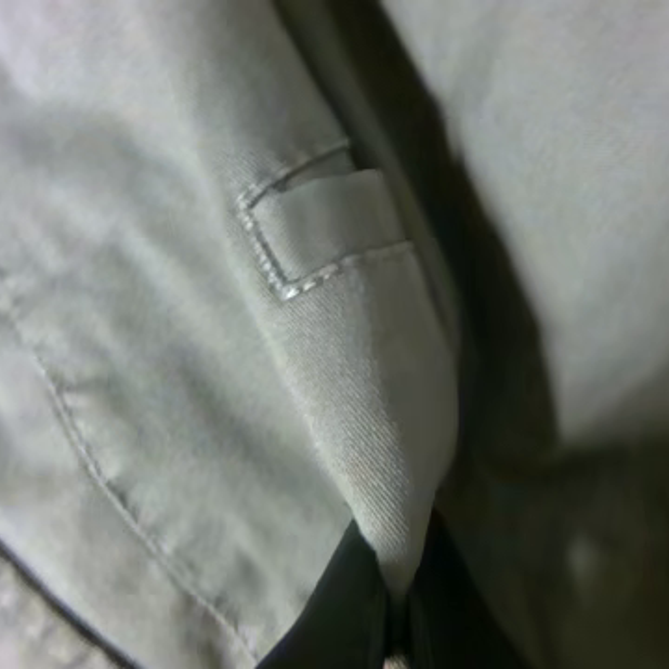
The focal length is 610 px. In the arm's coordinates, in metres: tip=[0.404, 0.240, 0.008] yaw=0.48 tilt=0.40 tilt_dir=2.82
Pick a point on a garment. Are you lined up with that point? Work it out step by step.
Garment: at (290, 268)
Going straight down, the gripper lands at: (428, 503)
Gap right in the image ≈ -0.023 m
Gap up in the image ≈ 0.043 m
Image right, in the arm's axes = (cos(yaw), sin(yaw)) = (cos(0.48), sin(0.48)) = (0.887, 0.462)
Image up, in the arm's axes = (-sin(yaw), cos(yaw)) = (-0.462, 0.887)
Move = gap right × image right + gap up × image up = -0.023 × (0.887, 0.462) + 0.043 × (-0.462, 0.887) = (-0.040, 0.028) m
Target = tip + move = (0.404, 0.240) + (-0.040, 0.028) = (0.364, 0.268) m
Length of the move = √((-0.040)² + 0.028²) = 0.049 m
Lined up (within 0.02 m)? 0.049 ≥ 0.02, so no
